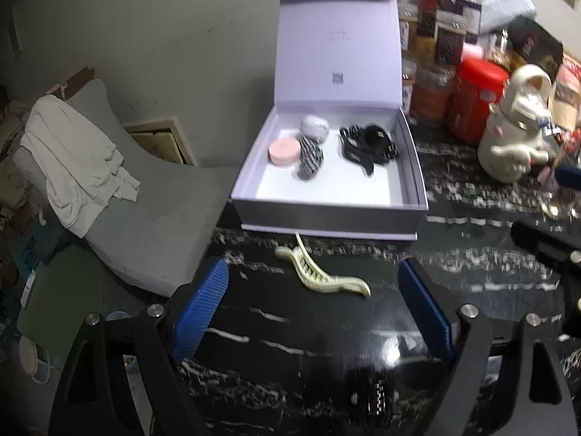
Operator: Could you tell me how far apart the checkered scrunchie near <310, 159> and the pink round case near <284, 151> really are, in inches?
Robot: 2 in.
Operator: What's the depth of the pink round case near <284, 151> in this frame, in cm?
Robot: 38 cm.
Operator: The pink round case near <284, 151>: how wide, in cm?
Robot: 5 cm.
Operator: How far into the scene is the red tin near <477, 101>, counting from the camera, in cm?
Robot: 34 cm.
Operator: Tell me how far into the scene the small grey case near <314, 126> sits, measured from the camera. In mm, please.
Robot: 388 mm.
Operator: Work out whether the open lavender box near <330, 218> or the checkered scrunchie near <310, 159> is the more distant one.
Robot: The checkered scrunchie.
